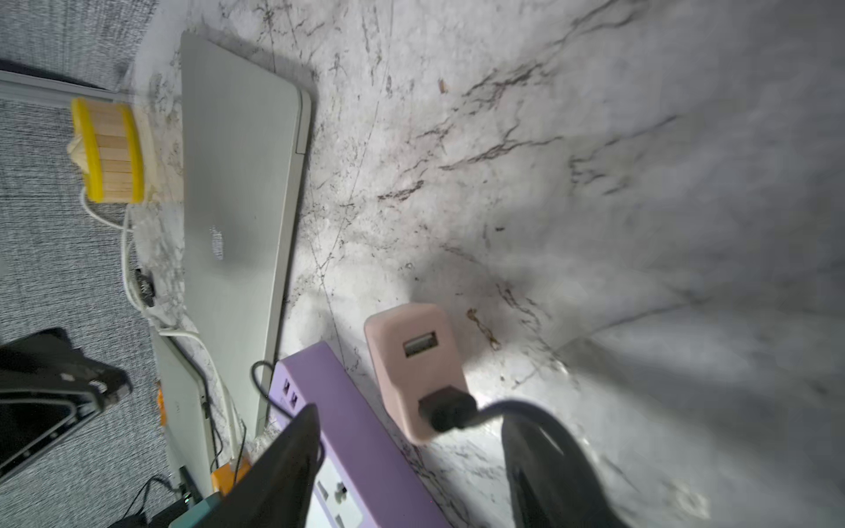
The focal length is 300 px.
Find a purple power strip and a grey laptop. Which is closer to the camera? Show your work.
Purple power strip: at (365, 463), depth ≈ 15.8 cm
Grey laptop: at (244, 111), depth ≈ 20.7 cm
Compare the depths: 15.8 < 20.7
Closer: purple power strip
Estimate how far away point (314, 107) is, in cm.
17.5
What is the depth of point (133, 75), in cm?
45.6
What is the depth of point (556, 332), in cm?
10.6
